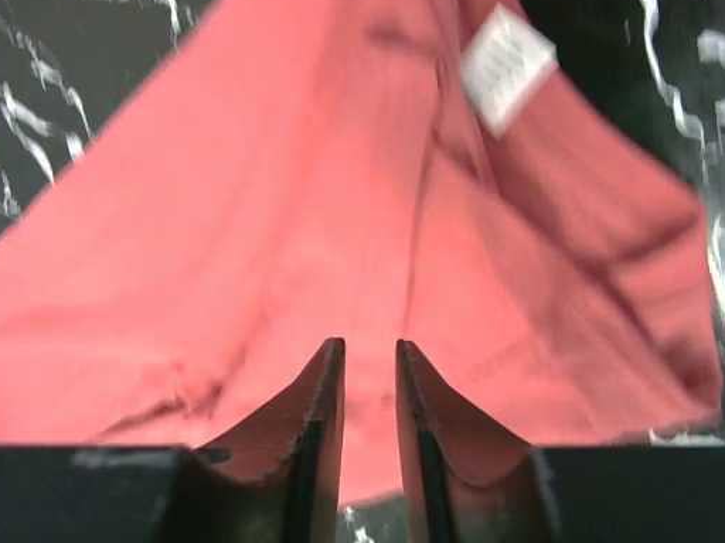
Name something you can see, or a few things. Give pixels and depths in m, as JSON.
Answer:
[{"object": "shirt", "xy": [315, 217], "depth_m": 0.255}, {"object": "white label", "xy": [510, 68], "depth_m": 0.197}]

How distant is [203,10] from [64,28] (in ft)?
0.26

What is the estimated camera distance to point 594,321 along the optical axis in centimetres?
22.8

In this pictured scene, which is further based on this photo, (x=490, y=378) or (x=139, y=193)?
(x=139, y=193)

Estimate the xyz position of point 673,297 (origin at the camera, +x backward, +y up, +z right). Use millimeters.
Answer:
(-213, -10, 122)

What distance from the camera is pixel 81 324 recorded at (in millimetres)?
348

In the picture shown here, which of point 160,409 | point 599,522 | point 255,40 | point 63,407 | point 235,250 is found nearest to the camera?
point 599,522

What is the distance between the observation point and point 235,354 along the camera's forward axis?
31.1cm

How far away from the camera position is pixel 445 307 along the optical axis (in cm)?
25.2

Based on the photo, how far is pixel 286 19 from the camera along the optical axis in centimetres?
22.1

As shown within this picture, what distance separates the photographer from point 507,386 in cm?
25.6

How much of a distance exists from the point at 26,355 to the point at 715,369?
412mm

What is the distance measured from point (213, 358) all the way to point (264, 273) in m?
0.07

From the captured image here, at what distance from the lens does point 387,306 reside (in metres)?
0.26

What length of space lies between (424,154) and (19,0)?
210mm

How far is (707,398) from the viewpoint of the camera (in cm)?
21.7

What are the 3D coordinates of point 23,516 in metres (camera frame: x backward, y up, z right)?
(-0.032, -0.014, -0.020)

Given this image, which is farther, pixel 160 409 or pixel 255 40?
pixel 160 409
